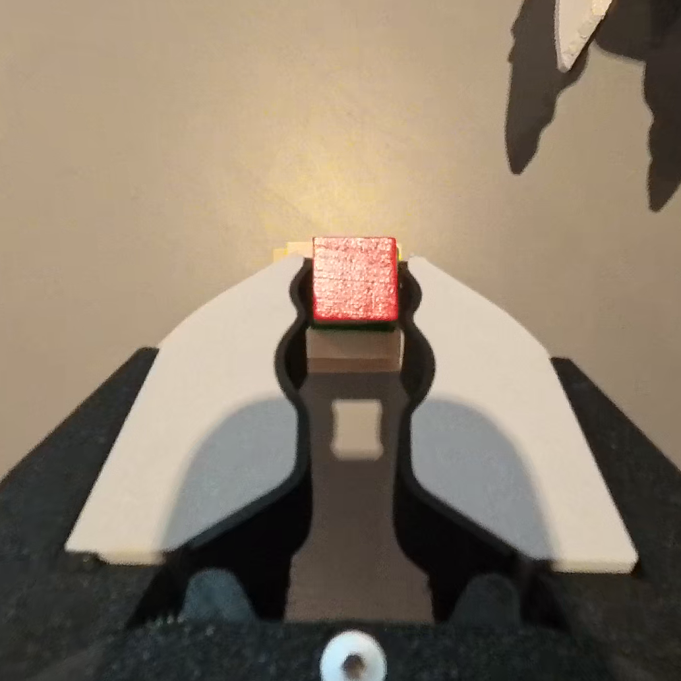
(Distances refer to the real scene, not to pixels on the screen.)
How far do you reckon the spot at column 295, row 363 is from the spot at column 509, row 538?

5.0 centimeters.

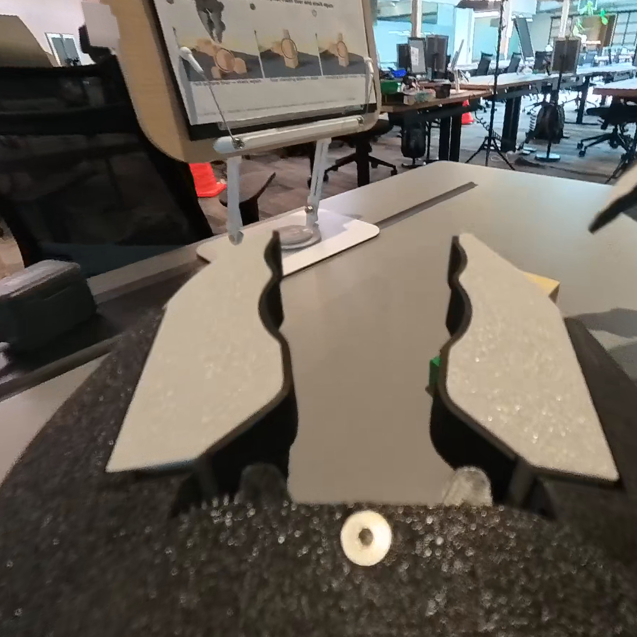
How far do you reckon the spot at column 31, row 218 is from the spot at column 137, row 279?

62.5 centimeters.

